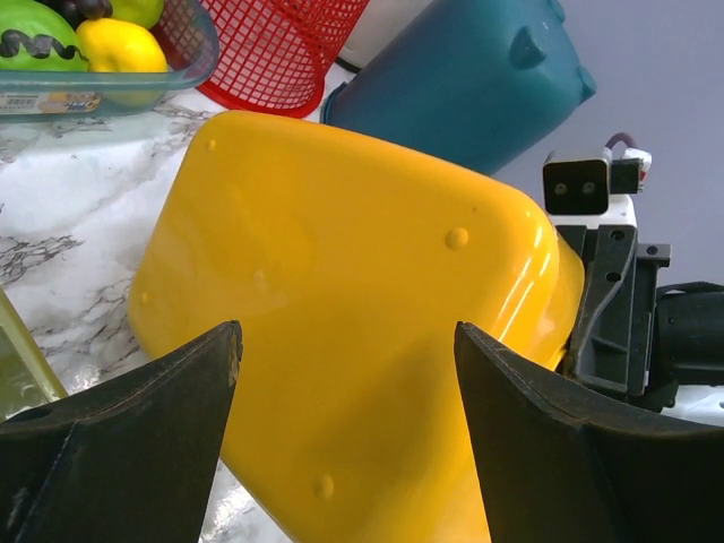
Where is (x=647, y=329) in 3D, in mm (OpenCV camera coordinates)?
(165, 31, 256)

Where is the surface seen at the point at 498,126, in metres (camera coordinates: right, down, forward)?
(0.148, -0.167, 0.489)

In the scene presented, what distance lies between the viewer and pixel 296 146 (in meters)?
0.215

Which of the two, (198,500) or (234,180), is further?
(234,180)

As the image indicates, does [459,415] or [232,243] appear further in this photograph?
[232,243]

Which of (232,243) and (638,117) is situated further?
(638,117)

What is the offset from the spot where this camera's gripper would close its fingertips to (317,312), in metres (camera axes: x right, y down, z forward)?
(-0.014, -0.003, 0.041)

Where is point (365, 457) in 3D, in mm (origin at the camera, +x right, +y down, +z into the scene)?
(0, 68, 166)

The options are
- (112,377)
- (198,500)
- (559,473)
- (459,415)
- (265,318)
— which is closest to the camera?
(559,473)

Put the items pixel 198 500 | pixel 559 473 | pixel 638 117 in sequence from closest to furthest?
1. pixel 559 473
2. pixel 198 500
3. pixel 638 117

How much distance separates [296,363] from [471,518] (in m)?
0.090

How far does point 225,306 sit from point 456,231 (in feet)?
0.391

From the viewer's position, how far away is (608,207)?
296 mm

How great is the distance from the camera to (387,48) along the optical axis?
21.57 inches

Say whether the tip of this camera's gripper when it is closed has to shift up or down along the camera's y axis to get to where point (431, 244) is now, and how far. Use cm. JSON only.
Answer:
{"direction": "up", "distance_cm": 3.1}

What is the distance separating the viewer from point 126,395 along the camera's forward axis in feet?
0.282

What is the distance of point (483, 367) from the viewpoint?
11.5 centimetres

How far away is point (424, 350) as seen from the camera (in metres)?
0.165

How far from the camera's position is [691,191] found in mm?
597

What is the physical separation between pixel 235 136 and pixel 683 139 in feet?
2.002

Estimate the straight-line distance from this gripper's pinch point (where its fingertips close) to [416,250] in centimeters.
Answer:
4.8

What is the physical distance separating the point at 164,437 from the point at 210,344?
0.106 ft

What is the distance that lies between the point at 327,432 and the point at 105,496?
0.109m

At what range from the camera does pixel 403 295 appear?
174mm

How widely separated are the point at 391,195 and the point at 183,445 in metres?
0.122

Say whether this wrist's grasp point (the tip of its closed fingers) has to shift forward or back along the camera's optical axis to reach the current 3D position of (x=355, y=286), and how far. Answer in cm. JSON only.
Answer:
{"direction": "forward", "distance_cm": 3.5}

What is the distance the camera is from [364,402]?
0.171 meters
